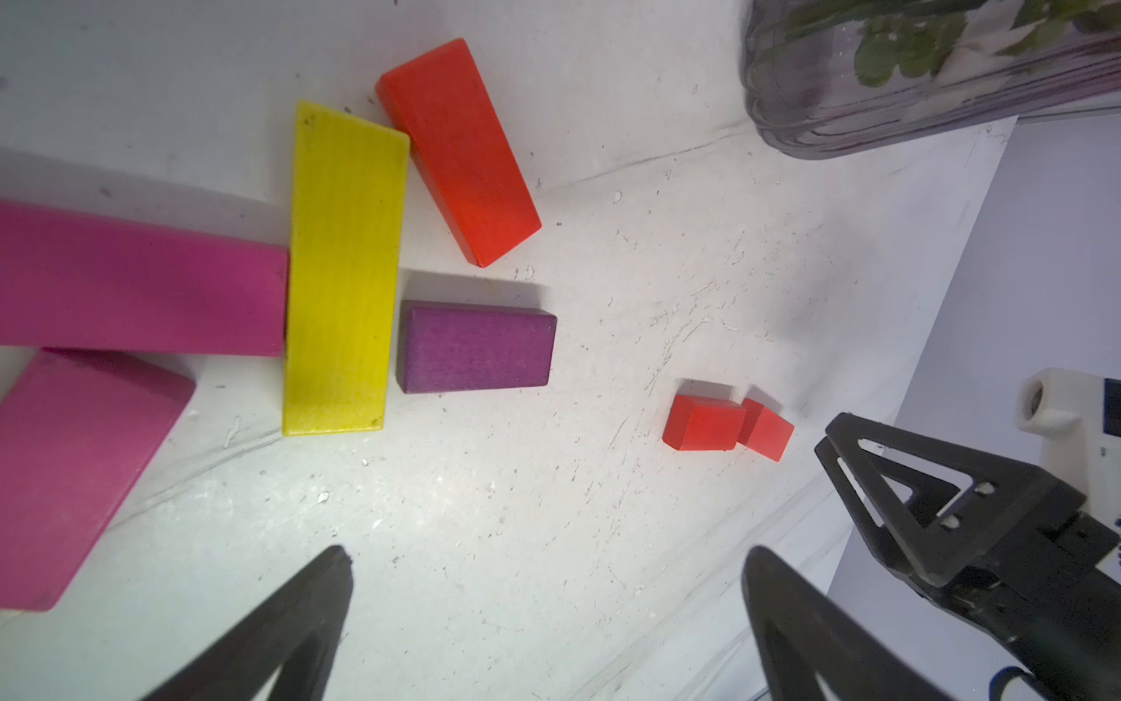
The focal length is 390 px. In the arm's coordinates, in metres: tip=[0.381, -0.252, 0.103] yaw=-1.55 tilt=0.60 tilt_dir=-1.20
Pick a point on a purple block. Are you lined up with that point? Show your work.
Purple block: at (473, 346)
Where the gripper would land if lowered vertically: (443, 428)
Offset right in the image ≈ 0.009 m
Offset up in the image ≈ 0.035 m
Image right, in the arm's axes = (cos(yaw), sin(yaw)) = (cos(-1.55), sin(-1.55)) = (0.021, -1.000)
Image up, in the arm's axes = (-sin(yaw), cos(yaw)) = (1.000, 0.021)
Move = offset right × image right + offset up × image up = 0.009 × (0.021, -1.000) + 0.035 × (1.000, 0.021) = (0.035, -0.008) m
Target = tip + move = (0.381, -0.252) + (0.035, -0.008) = (0.416, -0.260) m
Length of the move = √(0.035² + (-0.008)²) = 0.036 m
Lined up (within 0.02 m)? 0.036 ≥ 0.02, so no
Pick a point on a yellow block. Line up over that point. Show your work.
Yellow block: at (352, 156)
Where the gripper would land if lowered vertically: (443, 428)
Offset right in the image ≈ -0.025 m
Offset up in the image ≈ 0.092 m
Image right, in the arm's axes = (cos(yaw), sin(yaw)) = (cos(-1.55), sin(-1.55)) = (0.021, -1.000)
Image up, in the arm's axes = (-sin(yaw), cos(yaw)) = (1.000, 0.021)
Move = offset right × image right + offset up × image up = -0.025 × (0.021, -1.000) + 0.092 × (1.000, 0.021) = (0.091, 0.027) m
Target = tip + move = (0.381, -0.252) + (0.091, 0.027) = (0.472, -0.225) m
Length of the move = √(0.091² + 0.027²) = 0.095 m
Already lined up (within 0.02 m)? 0.095 ≥ 0.02, so no
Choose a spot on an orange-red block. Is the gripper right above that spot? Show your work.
Orange-red block: at (434, 96)
Where the gripper would land if lowered vertically: (443, 428)
Offset right in the image ≈ -0.001 m
Offset up in the image ≈ 0.109 m
Image right, in the arm's axes = (cos(yaw), sin(yaw)) = (cos(-1.55), sin(-1.55)) = (0.021, -1.000)
Image up, in the arm's axes = (-sin(yaw), cos(yaw)) = (1.000, 0.021)
Move = offset right × image right + offset up × image up = -0.001 × (0.021, -1.000) + 0.109 × (1.000, 0.021) = (0.109, 0.003) m
Target = tip + move = (0.381, -0.252) + (0.109, 0.003) = (0.490, -0.249) m
Length of the move = √(0.109² + 0.003²) = 0.109 m
Lined up (within 0.02 m)? 0.109 ≥ 0.02, so no
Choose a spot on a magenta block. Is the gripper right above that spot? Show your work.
Magenta block: at (103, 283)
Where the gripper would land if lowered vertically: (443, 428)
Offset right in the image ≈ -0.081 m
Offset up in the image ≈ 0.063 m
Image right, in the arm's axes = (cos(yaw), sin(yaw)) = (cos(-1.55), sin(-1.55)) = (0.021, -1.000)
Image up, in the arm's axes = (-sin(yaw), cos(yaw)) = (1.000, 0.021)
Move = offset right × image right + offset up × image up = -0.081 × (0.021, -1.000) + 0.063 × (1.000, 0.021) = (0.061, 0.082) m
Target = tip + move = (0.381, -0.252) + (0.061, 0.082) = (0.442, -0.170) m
Length of the move = √(0.061² + 0.082²) = 0.102 m
Lined up (within 0.02 m)? 0.102 ≥ 0.02, so no
